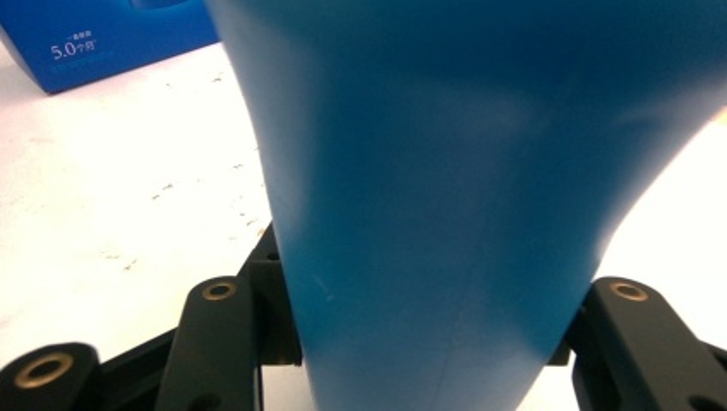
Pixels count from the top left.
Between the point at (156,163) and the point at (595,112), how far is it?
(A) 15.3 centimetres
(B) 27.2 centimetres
(B) 27.2 centimetres
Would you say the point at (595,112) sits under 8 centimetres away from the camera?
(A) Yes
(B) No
(A) Yes
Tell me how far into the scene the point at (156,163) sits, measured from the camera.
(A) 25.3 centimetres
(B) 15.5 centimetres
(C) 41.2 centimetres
(A) 25.3 centimetres
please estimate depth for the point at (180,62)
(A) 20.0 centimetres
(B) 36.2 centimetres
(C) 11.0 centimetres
(B) 36.2 centimetres
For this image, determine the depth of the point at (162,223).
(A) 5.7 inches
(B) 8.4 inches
(B) 8.4 inches
